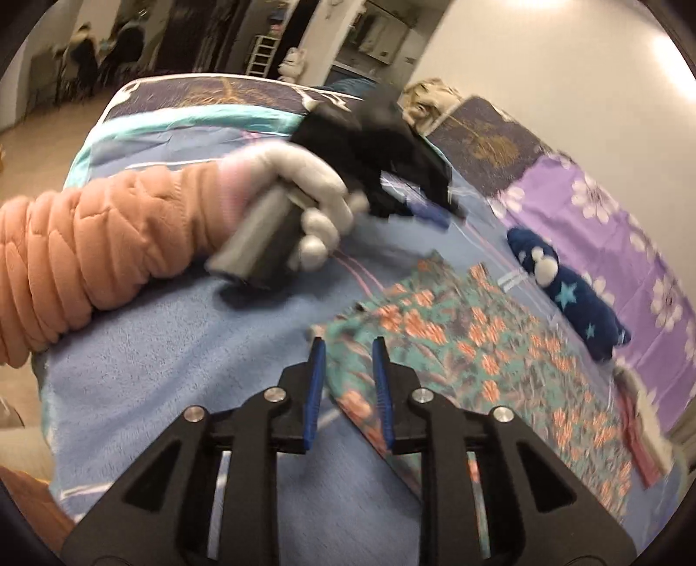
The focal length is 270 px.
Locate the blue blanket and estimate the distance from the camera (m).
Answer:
(165, 357), 0.110 m

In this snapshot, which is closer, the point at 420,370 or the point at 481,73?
the point at 420,370

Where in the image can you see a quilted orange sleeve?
(87,244)

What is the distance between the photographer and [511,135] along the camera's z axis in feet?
3.160

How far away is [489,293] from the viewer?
28.2cm

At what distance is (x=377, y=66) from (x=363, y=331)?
4042mm

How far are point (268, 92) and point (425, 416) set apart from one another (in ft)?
2.375

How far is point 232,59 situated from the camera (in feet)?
8.895

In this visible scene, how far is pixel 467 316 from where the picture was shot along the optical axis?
0.704ft

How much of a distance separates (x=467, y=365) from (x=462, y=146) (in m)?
1.192

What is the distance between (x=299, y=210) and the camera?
0.151 meters

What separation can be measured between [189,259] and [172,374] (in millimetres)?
70

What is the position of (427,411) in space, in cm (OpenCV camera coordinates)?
(2.3, 4.0, 6.9)

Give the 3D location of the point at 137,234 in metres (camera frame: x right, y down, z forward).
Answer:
(-0.110, -0.022, 0.107)

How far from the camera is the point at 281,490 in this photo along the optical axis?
8.8cm

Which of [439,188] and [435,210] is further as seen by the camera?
[435,210]

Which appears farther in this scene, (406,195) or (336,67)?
(336,67)

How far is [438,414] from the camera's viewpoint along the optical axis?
0.067 meters

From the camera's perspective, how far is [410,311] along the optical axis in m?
0.189
